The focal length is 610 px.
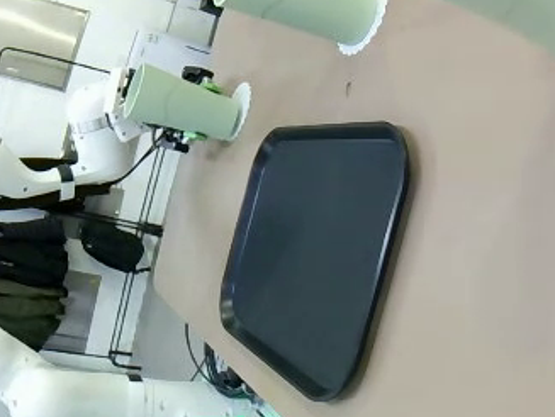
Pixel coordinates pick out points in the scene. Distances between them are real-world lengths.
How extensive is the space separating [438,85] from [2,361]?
0.747 m

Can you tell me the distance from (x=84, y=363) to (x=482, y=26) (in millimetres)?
4390

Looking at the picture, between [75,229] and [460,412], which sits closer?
[460,412]

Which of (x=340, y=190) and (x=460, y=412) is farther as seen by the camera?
(x=340, y=190)

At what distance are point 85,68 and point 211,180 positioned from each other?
3572 mm

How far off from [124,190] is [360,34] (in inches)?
157.09

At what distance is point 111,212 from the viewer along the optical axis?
174.32 inches

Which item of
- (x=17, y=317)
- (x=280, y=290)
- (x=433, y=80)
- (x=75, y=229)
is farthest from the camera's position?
(x=75, y=229)

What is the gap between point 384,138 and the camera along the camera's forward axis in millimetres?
566

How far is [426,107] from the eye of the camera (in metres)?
0.524

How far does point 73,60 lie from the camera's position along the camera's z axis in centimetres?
416.9

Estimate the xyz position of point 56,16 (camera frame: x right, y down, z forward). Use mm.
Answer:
(-1555, -1414, 4094)

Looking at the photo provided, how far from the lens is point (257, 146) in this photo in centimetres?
85.5

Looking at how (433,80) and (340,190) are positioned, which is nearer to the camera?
(433,80)

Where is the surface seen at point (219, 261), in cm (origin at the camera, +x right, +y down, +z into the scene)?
(-8.3, 7.6, 88.0)

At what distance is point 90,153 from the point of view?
111.0cm

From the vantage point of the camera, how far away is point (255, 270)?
0.761m

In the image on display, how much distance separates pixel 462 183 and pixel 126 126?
691mm

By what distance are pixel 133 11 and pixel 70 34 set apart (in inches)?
19.27

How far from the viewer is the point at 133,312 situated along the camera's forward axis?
178.10 inches

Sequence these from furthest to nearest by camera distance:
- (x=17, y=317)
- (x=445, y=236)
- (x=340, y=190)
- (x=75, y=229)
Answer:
1. (x=75, y=229)
2. (x=17, y=317)
3. (x=340, y=190)
4. (x=445, y=236)

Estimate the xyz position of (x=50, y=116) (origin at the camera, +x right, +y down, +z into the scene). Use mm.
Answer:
(-1599, -688, 4154)

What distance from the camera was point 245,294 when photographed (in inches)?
30.41
